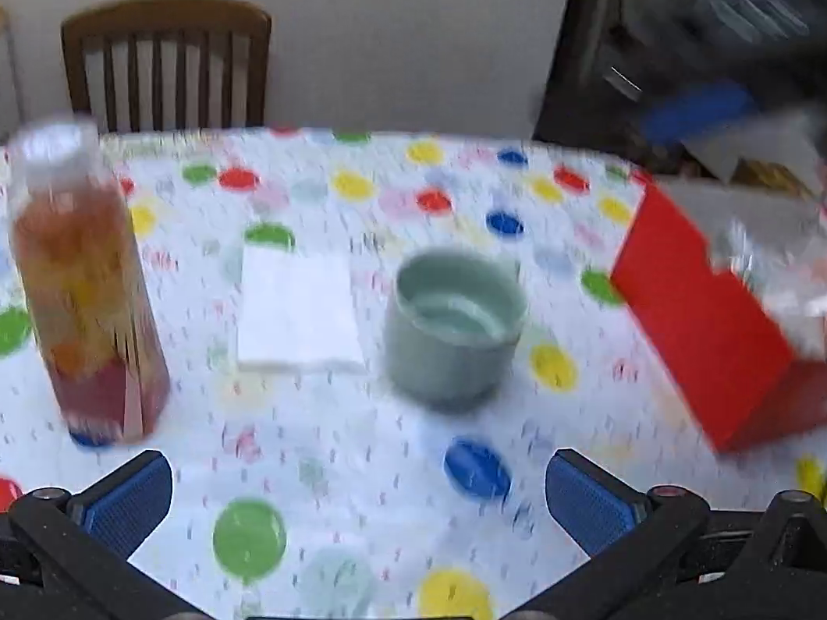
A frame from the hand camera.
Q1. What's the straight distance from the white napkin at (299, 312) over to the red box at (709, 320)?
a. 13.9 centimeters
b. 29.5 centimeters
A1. b

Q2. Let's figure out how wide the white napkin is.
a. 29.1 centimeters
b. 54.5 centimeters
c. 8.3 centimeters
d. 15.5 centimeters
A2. c

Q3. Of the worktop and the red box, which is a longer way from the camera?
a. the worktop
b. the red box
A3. b

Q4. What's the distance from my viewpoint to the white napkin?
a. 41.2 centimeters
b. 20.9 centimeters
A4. a

